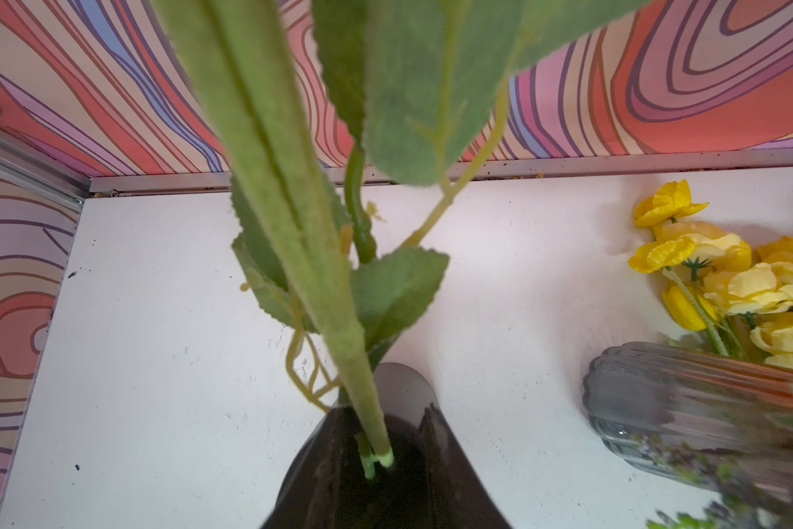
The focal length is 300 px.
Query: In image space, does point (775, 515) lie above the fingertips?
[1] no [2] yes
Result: [1]
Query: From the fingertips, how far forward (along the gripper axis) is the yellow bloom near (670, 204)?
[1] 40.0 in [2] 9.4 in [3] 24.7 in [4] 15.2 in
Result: [2]
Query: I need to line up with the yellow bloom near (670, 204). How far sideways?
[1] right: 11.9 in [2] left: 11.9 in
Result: [1]
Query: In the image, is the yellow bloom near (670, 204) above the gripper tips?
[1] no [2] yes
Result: [2]
